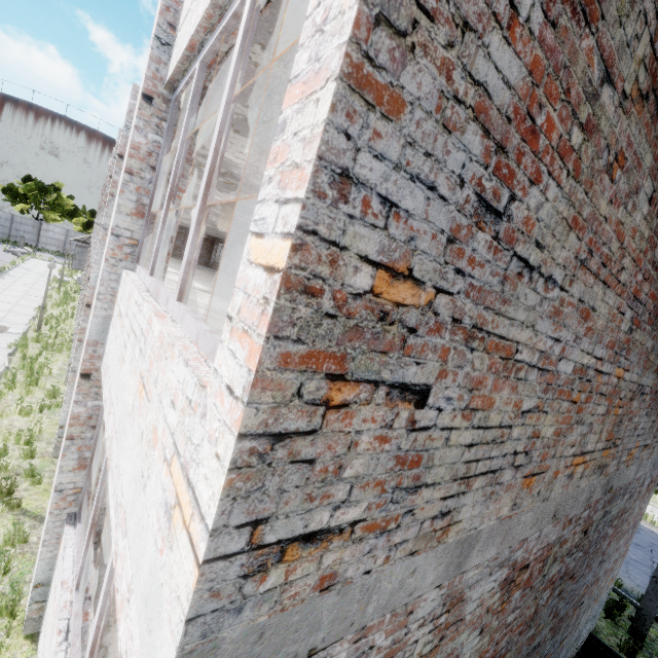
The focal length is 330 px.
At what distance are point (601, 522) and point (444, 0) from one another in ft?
20.5

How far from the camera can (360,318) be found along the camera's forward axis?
1.03 m

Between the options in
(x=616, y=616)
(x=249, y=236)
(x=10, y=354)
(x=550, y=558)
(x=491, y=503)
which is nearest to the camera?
(x=249, y=236)

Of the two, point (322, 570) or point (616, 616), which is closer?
point (322, 570)

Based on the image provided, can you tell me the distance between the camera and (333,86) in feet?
2.61

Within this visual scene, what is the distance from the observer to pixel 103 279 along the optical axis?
4.10 meters

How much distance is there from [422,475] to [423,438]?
21cm

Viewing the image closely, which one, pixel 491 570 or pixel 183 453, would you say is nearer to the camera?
pixel 183 453

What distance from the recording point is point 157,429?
1.54 m

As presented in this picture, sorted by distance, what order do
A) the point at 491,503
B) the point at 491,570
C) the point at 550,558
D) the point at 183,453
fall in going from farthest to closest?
the point at 550,558 > the point at 491,570 > the point at 491,503 > the point at 183,453

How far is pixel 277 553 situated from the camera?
3.59 ft

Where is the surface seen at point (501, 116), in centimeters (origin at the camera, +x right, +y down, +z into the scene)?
(61, -75, 116)

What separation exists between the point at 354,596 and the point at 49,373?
14.9 meters

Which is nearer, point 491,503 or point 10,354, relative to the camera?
point 491,503

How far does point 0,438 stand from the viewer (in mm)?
8250

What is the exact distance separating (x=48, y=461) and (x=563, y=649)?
11.4 metres

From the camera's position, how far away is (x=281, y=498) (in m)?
1.04

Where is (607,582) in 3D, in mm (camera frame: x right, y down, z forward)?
(5841, 5323, 6910)

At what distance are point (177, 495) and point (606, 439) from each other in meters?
4.12

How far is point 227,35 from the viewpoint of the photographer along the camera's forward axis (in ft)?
8.30

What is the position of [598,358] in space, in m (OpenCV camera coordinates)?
(2.09, 0.23, 2.55)

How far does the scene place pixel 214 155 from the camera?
207 cm

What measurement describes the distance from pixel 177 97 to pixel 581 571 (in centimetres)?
818
